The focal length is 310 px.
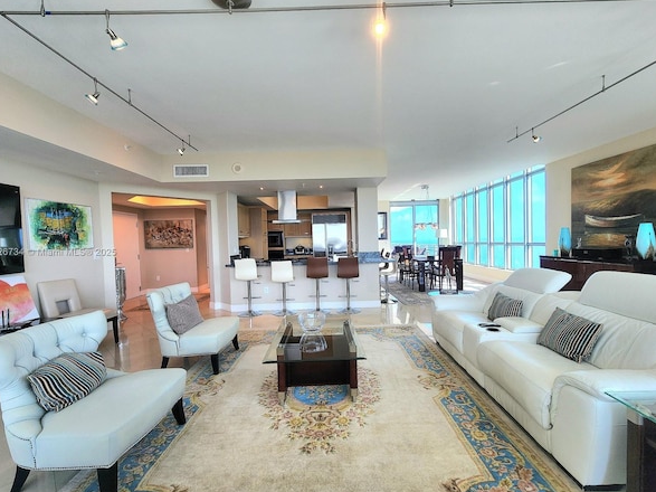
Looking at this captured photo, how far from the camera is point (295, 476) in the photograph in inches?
68.2

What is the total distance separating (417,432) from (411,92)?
3045mm

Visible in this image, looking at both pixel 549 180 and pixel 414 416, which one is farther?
pixel 549 180

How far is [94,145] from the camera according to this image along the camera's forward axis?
3.67 metres

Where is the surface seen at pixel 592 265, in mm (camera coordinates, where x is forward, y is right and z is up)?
(4853, 4248, -319)

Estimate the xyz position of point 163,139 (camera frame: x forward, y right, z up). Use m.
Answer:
(4.33, -2.30, 1.49)

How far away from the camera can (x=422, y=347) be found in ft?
12.3

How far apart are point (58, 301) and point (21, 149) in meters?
1.92

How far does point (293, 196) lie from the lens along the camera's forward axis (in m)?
6.64

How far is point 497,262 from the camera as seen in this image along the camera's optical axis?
9.60 m

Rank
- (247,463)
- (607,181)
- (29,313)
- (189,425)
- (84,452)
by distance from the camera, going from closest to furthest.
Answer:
(84,452) < (247,463) < (189,425) < (29,313) < (607,181)

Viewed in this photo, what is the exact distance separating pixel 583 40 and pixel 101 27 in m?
3.58

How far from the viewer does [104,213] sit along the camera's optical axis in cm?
508

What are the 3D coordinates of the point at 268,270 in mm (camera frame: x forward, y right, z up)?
(6150, -1191, -491)

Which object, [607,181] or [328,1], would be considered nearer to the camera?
[328,1]

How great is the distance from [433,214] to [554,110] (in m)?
9.51

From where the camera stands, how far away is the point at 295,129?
13.3ft

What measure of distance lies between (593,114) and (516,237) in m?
5.28

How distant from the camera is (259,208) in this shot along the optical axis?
29.2ft

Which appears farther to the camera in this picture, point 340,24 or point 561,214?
point 561,214

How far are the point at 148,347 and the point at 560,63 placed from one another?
5513 mm

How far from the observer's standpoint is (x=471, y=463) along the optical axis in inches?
70.5

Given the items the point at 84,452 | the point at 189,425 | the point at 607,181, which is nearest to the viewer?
the point at 84,452
